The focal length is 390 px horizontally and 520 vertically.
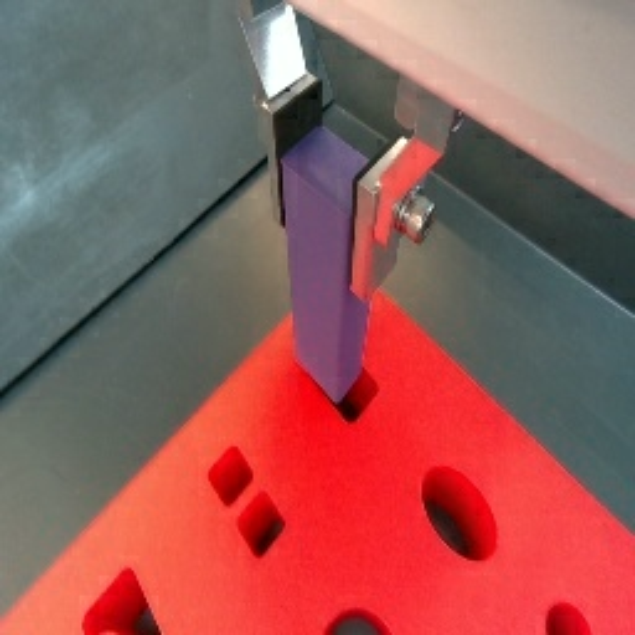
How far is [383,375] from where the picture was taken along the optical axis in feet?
0.696

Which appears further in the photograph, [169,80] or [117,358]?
[169,80]

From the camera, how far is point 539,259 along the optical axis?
0.978 ft

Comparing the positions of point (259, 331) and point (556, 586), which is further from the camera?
point (259, 331)

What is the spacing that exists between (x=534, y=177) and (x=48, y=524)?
377 millimetres

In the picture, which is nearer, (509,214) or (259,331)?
(259,331)

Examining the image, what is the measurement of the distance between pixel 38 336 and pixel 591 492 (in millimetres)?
380

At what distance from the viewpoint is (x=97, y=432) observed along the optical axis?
0.864ft

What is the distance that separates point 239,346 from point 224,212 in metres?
0.108

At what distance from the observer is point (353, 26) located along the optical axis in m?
0.082

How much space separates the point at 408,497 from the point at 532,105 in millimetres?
151

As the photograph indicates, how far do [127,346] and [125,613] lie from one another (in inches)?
5.64

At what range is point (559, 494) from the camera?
0.179 metres

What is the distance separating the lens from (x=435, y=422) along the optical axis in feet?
0.651

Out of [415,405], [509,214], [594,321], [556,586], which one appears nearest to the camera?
[556,586]

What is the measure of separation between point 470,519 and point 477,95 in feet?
0.570

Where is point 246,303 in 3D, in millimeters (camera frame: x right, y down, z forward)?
(-49, -8, 300)

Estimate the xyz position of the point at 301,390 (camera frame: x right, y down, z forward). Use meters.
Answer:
(-0.005, 0.030, 0.212)

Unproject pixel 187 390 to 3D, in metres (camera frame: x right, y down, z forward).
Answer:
(-0.087, 0.039, 0.272)

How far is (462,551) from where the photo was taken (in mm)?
204

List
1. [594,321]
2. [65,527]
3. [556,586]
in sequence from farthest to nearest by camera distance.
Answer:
[594,321]
[65,527]
[556,586]

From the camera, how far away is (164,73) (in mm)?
326

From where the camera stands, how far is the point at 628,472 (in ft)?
0.747
